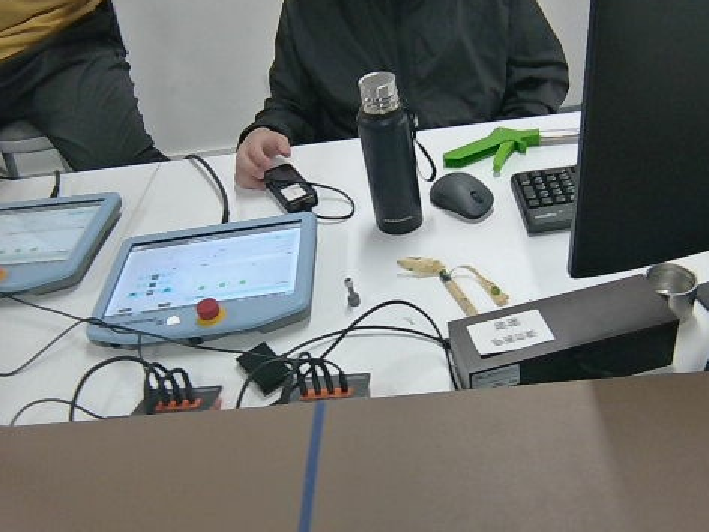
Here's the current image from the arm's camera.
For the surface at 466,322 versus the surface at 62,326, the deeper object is the surface at 62,326.
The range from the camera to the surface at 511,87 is 136.3 cm.
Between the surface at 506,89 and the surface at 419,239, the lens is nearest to the surface at 419,239.
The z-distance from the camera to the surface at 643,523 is 50.0 cm.
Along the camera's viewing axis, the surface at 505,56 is 133.9 cm out.
